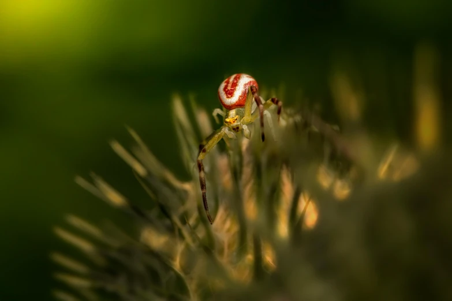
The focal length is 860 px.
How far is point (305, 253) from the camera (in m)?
0.082
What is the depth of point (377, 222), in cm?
7.8
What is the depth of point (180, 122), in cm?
10.0
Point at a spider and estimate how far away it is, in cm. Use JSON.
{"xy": [234, 118], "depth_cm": 9.7}
